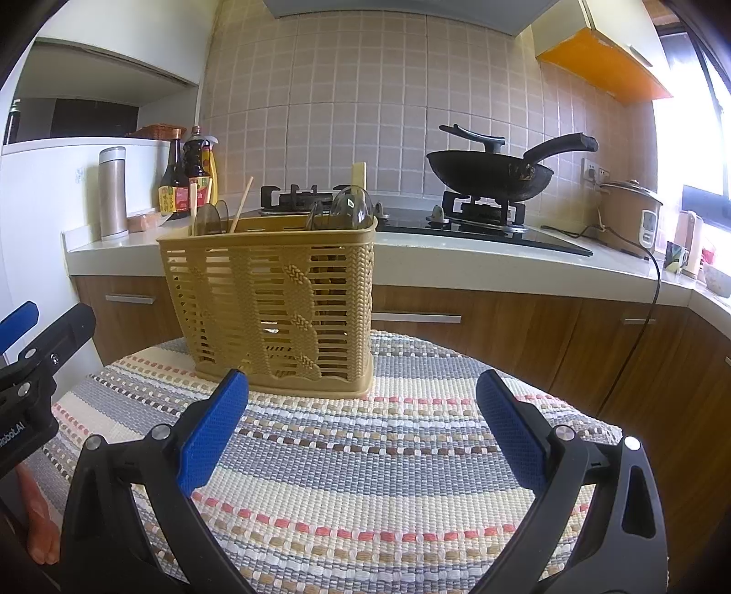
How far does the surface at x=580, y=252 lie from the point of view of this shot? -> About 399 mm.
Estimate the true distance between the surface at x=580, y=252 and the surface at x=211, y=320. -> About 569 mm.
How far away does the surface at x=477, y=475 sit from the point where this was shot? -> About 158 mm.
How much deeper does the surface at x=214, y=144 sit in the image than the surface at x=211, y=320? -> About 541 mm.
